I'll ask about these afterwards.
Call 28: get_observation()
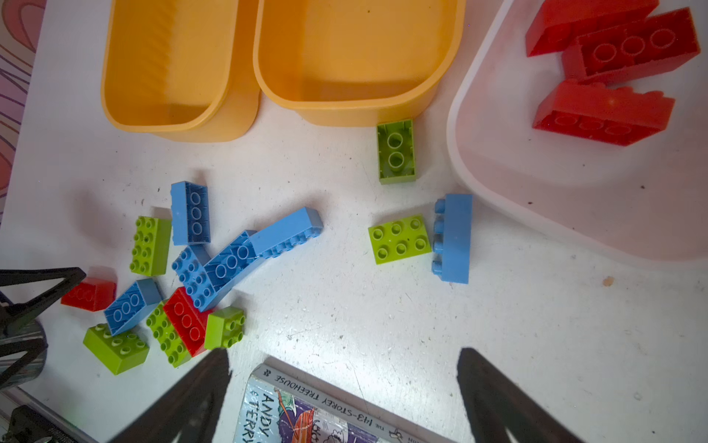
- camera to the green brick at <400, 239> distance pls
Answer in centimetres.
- 21.3 cm
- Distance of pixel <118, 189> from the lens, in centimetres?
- 33.8 cm
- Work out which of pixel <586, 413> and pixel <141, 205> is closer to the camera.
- Pixel <586, 413>
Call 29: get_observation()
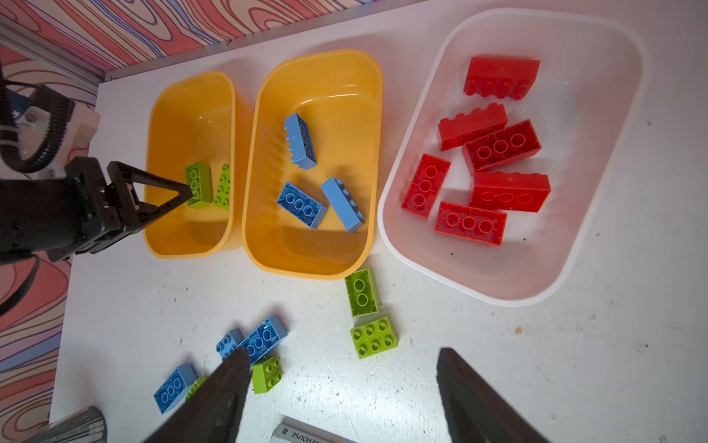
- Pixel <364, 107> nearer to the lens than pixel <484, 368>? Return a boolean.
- False
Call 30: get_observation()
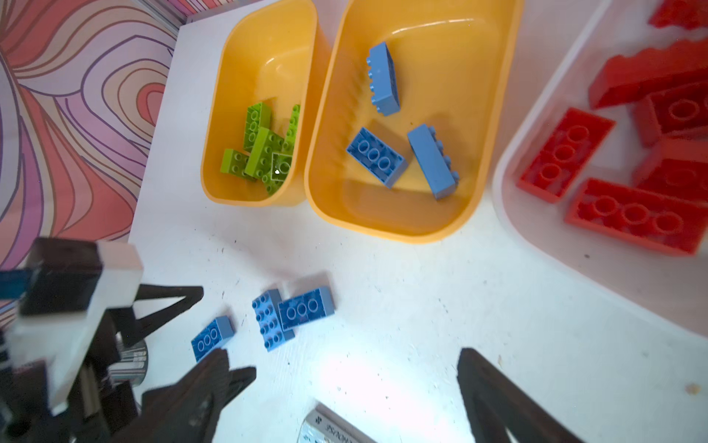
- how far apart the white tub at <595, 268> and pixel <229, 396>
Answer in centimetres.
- 30.3 cm
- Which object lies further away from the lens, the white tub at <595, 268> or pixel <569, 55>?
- The white tub at <595, 268>
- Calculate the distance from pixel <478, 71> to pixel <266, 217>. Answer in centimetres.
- 30.4 cm
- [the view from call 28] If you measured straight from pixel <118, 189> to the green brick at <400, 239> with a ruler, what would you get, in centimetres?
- 37.8 cm
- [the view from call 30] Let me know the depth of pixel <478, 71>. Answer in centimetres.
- 25.0 cm
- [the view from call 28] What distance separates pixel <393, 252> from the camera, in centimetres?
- 21.3 cm
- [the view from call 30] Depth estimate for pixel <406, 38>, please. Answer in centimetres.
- 29.2 cm
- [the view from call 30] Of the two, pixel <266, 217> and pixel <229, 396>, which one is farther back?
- Pixel <266, 217>
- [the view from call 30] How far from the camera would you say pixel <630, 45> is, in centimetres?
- 19.9 cm
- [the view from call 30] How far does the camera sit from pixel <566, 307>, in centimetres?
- 20.0 cm
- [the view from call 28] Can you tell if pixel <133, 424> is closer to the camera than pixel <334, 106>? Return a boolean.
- True
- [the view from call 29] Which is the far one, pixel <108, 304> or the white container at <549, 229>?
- Pixel <108, 304>
